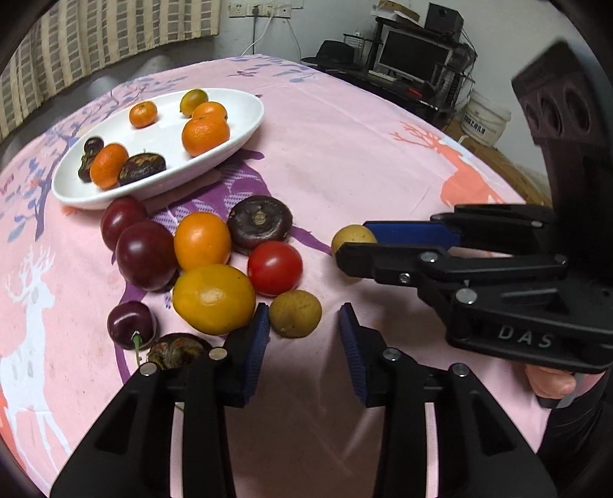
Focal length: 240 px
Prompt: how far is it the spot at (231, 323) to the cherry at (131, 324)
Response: 2.2 inches or so.

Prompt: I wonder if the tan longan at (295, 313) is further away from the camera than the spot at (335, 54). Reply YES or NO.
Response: NO

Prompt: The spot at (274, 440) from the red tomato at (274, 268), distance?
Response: roughly 3.5 inches

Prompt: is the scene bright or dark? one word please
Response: bright

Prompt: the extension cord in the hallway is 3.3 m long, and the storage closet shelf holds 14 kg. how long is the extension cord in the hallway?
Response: 3.3 m

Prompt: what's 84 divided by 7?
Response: it's 12

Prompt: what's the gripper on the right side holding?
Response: a small round tan fruit

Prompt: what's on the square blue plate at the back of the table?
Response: the plate is actually white and oval, and it has some fruit on it.

